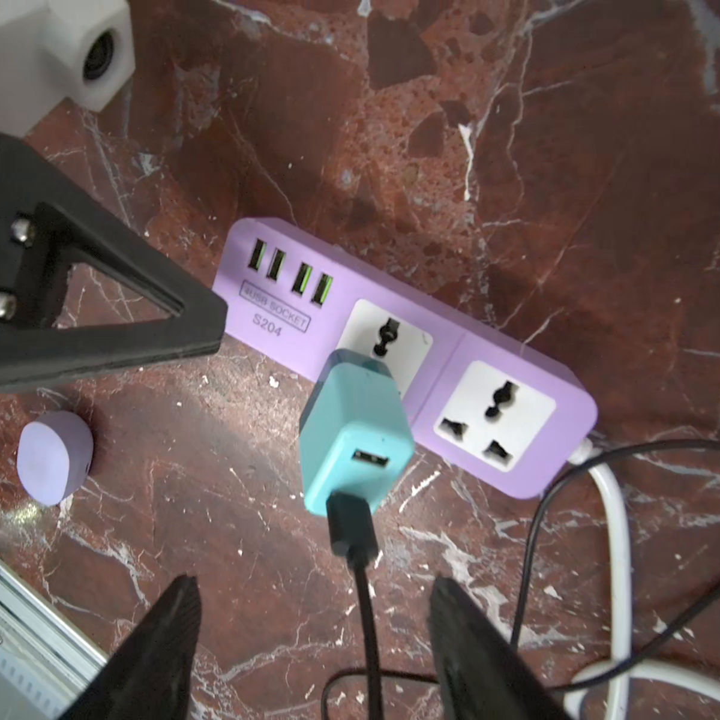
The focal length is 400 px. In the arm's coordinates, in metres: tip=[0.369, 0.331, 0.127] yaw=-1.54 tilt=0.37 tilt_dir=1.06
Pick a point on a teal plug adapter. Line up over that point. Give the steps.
Teal plug adapter: at (358, 446)
Spot straight below the gripper: (345, 511)
Error right in the picture ≈ 0.002 m
Error up in the picture ≈ 0.018 m
Picture right, in the arm's axes = (cos(yaw), sin(yaw)) = (cos(-1.54), sin(-1.54)) = (0.031, -1.000)
Picture up, in the arm's axes = (-sin(yaw), cos(yaw)) = (1.000, 0.031)
Move = error right × picture right + error up × picture up = 0.002 × (0.031, -1.000) + 0.018 × (1.000, 0.031) = (0.018, -0.001) m
Goal = tip + move = (0.369, 0.331) + (0.018, -0.001) = (0.387, 0.330) m
Length of the move = √(0.018² + (-0.001)²) = 0.018 m
Lined up already (within 0.02 m)? 0.018 < 0.02, so yes
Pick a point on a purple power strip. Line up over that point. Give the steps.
Purple power strip: at (294, 328)
Spot straight below the gripper: (345, 511)
Error right in the picture ≈ -0.037 m
Error up in the picture ≈ 0.041 m
Picture right, in the arm's axes = (cos(yaw), sin(yaw)) = (cos(-1.54), sin(-1.54)) = (0.031, -1.000)
Picture up, in the arm's axes = (-sin(yaw), cos(yaw)) = (1.000, 0.031)
Move = error right × picture right + error up × picture up = -0.037 × (0.031, -1.000) + 0.041 × (1.000, 0.031) = (0.040, 0.038) m
Goal = tip + move = (0.369, 0.331) + (0.040, 0.038) = (0.409, 0.369) m
Length of the move = √(0.040² + 0.038²) = 0.055 m
Lined up already (within 0.02 m)? 0.055 ≥ 0.02, so no
